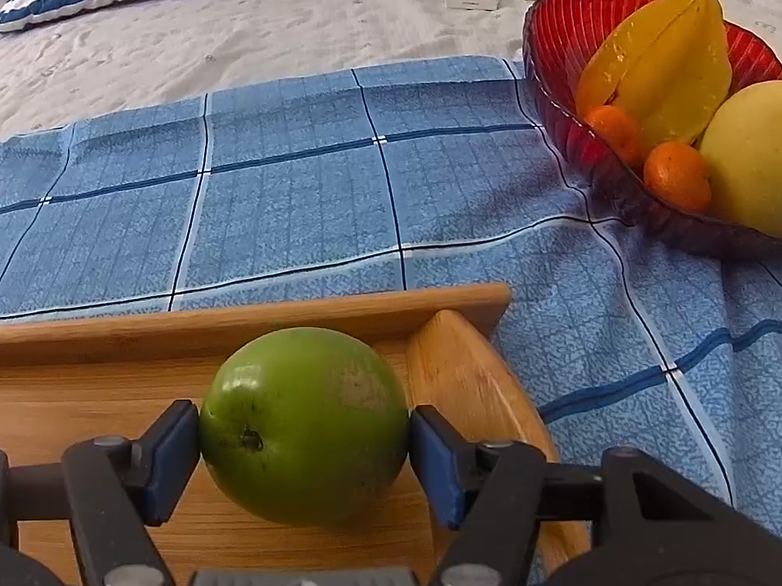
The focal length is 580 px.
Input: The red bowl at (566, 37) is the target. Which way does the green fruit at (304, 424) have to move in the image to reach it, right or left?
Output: Right
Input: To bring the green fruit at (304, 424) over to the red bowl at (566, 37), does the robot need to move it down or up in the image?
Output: Up
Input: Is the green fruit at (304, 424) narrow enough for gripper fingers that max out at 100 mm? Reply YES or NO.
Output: YES
